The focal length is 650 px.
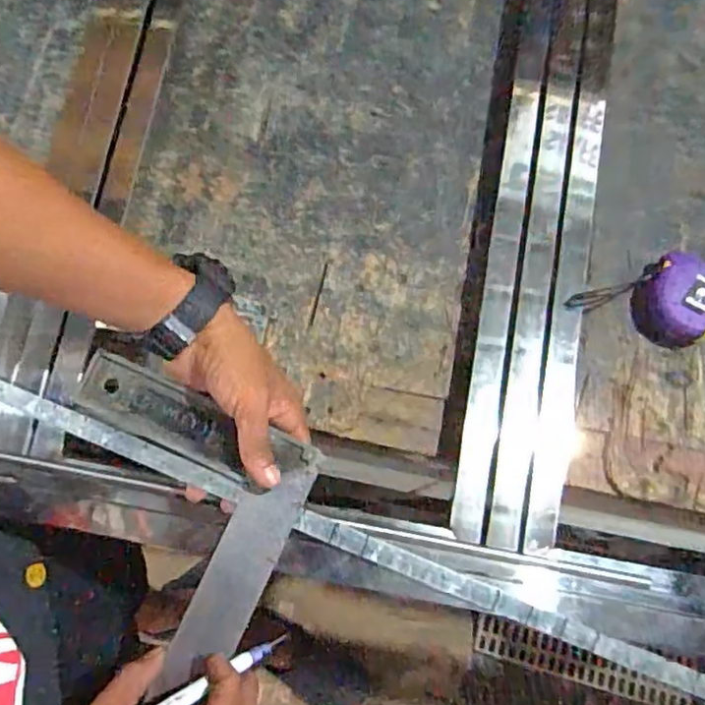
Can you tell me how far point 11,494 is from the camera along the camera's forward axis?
18.62 inches

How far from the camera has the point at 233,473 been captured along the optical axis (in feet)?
1.503

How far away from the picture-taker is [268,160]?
0.611 meters

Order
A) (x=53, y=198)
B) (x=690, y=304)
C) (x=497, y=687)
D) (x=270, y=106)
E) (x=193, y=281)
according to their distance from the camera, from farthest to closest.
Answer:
1. (x=497, y=687)
2. (x=270, y=106)
3. (x=690, y=304)
4. (x=193, y=281)
5. (x=53, y=198)

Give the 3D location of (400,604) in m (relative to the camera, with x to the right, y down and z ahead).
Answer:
(0.094, 0.498, 1.234)

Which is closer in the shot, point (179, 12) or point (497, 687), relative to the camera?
point (179, 12)

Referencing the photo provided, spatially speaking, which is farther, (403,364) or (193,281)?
(403,364)

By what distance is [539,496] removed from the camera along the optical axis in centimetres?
52.6

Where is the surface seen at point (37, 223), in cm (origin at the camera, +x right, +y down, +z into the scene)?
(-17.5, -7.0, 36.0)

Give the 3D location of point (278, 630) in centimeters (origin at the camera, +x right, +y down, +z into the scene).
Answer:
(-14.2, 53.2, 118.1)

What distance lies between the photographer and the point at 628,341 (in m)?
0.571

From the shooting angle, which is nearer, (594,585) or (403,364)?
(594,585)

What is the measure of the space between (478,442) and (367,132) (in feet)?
1.003

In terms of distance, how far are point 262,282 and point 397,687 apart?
0.928m

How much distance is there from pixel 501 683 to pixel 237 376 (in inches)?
41.74

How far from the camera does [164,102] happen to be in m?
0.624

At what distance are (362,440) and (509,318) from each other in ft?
0.536

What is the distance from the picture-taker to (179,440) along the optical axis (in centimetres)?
46.5

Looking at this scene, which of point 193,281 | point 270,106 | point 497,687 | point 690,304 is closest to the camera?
point 193,281

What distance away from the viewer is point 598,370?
56.2cm

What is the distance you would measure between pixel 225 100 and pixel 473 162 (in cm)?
23.8

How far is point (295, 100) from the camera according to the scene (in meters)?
0.631

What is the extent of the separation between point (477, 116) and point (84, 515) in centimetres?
49.4
